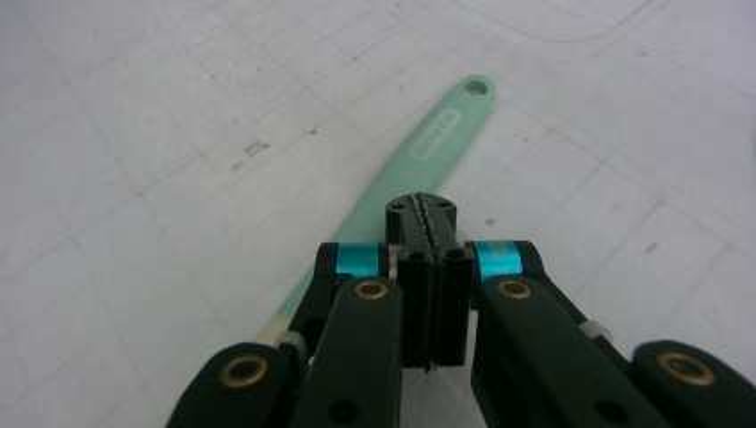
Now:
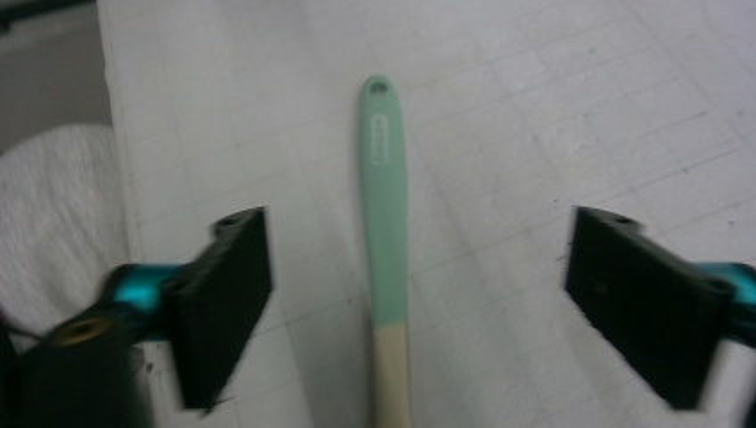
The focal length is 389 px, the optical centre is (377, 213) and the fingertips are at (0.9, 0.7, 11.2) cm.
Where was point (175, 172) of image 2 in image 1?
out of view
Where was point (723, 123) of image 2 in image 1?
[385, 16]
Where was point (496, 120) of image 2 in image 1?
[173, 73]
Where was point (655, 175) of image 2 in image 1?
[327, 70]
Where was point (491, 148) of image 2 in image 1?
[167, 97]
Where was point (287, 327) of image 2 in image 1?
out of view
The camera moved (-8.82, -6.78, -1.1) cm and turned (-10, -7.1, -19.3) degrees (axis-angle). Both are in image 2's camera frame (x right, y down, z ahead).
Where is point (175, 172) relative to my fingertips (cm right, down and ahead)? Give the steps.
Match in image 1: out of view, so can't triangulate
Depth by eye ≈ 16.2 cm
Right of the camera = (x − centre x) × depth ÷ focal length = (175 − 377) × 16.2 ÷ 389 = -8.4 cm
Down from the camera = (y − centre y) × depth ÷ focal length = (172 − 213) × 16.2 ÷ 389 = -1.7 cm
From the fingertips = (right, down, depth) − fingertips = (-8.4, -1.7, 16.2) − (0.9, 0.7, 11.2) = (-9.3, -2.4, 5.0) cm
Would the fingertips close on that exact spot? no
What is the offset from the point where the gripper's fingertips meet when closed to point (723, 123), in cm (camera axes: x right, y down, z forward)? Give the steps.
Match in image 1: (385, 16)
Lens distortion: small
Corrected for the turn = (385, 16) rotated by (10, 7.1, 19.3) degrees = (523, -58)
Parallax in x = 523 − 723 = -200 px
Pixels from centre = 523 − 377 = 146 px
Depth = (focal length × move right − pixels from centre × move ahead) ÷ parallax = (389 × (-8.82) − 146 × (-1.1)) ÷ (-200) = (-3430.98 − (-160.6)) ÷ (-200) = -3270.38 ÷ (-200) = 16.4 cm
Right of the camera = (x − centre x) × depth ÷ focal length = (723 − 377) × 16.4 ÷ 389 = 14.6 cm
Down from the camera = (y − centre y) × depth ÷ focal length = (123 − 213) × 16.4 ÷ 389 = -3.8 cm
From the fingertips = (right, down, depth) − fingertips = (14.6, -3.8, 16.4) − (0.9, 0.7, 11.2) = (13.7, -4.5, 5.2) cm
Would the fingertips close on that exact spot? no
